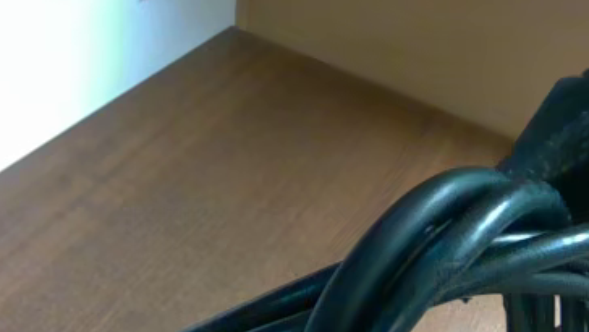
What distance is there between the surface at 436,234 and the surface at 91,251? Give it in millimetres. Format: JSON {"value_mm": 556}
What's the depth to the surface at 292,119? Give it in millimetres. Format: JSON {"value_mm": 797}
How far is the surface at 88,256 located from the surface at 292,119? Give it in millimetres. Format: JSON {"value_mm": 354}
